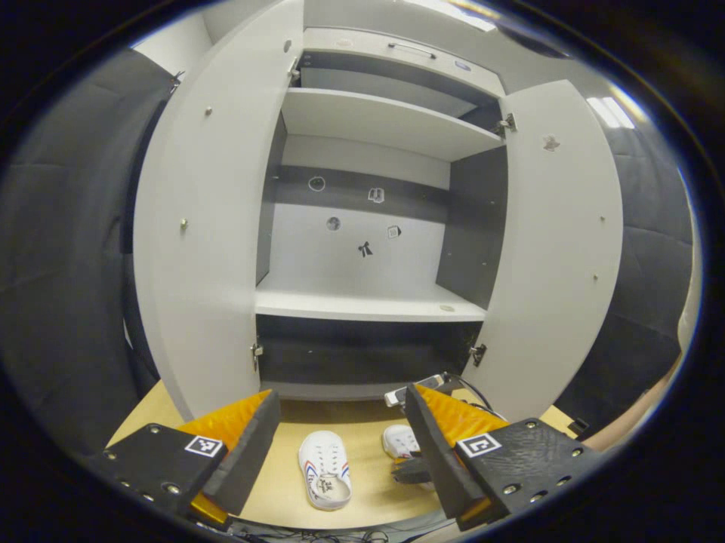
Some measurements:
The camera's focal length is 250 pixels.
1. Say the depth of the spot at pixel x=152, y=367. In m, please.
0.571m
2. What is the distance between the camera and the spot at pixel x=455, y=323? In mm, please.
611mm
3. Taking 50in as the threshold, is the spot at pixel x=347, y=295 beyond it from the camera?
Nope
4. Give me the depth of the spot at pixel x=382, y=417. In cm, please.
52.2cm
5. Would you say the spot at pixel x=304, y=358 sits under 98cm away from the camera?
Yep
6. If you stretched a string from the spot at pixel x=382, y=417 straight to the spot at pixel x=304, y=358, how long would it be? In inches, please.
10.9in
